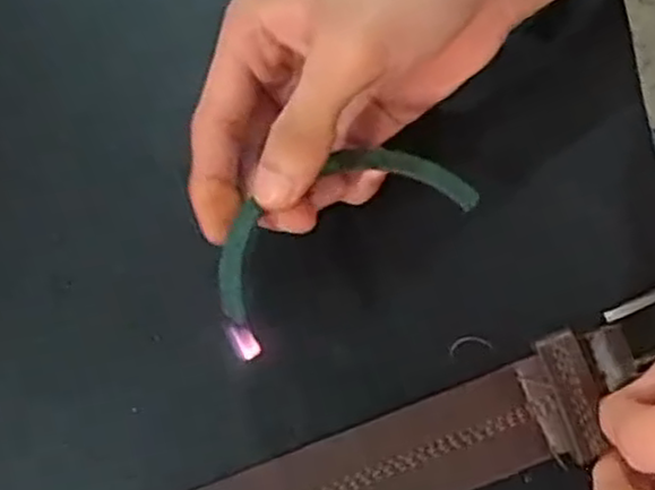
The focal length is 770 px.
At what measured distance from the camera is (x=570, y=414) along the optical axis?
0.851 ft

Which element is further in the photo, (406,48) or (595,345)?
(595,345)

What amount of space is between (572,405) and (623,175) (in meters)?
0.115

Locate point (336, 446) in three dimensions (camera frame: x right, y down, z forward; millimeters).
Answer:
(3, 69, 266)

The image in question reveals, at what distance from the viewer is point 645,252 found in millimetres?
336

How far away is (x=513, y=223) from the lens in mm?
339

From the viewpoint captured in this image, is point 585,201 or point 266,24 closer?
point 266,24

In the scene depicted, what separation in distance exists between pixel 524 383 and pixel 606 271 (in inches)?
3.94

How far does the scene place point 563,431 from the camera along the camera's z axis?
26.1cm

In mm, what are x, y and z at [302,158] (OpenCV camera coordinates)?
(-8, -27, 242)

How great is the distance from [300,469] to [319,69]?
13.3cm

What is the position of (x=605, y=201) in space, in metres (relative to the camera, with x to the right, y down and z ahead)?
(0.119, -0.018, 0.332)

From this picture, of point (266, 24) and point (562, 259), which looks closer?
point (266, 24)

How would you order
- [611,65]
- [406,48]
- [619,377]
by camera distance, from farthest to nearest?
[611,65], [619,377], [406,48]

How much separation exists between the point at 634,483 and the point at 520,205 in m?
0.146

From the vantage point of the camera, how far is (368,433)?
0.874 ft

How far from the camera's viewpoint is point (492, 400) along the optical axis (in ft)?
0.871

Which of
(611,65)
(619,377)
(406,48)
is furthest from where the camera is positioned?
(611,65)

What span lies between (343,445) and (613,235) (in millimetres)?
156

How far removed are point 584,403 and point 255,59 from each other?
0.159 metres

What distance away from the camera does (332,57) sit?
231 mm

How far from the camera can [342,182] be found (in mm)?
270

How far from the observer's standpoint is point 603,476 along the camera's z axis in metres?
0.225
